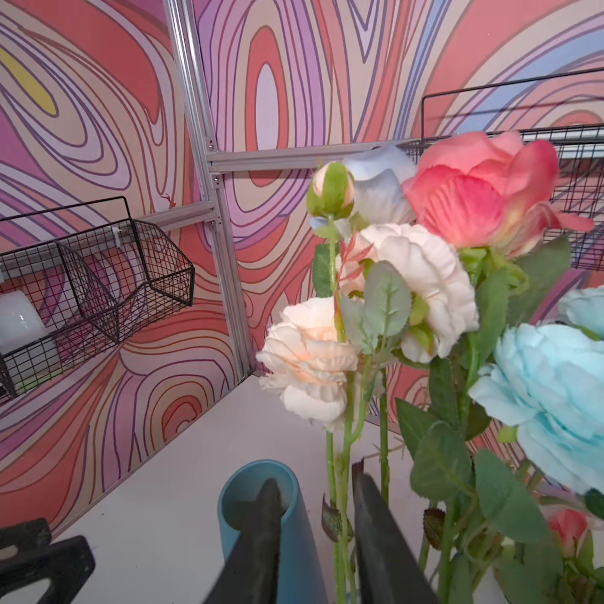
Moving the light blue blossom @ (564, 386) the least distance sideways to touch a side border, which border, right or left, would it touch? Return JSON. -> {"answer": "right"}
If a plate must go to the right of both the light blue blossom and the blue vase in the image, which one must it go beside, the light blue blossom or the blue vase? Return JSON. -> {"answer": "the light blue blossom"}
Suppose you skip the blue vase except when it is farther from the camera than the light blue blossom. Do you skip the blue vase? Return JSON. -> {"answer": "no"}
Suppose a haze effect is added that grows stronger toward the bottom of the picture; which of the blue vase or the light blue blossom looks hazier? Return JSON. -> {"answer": "the blue vase"}
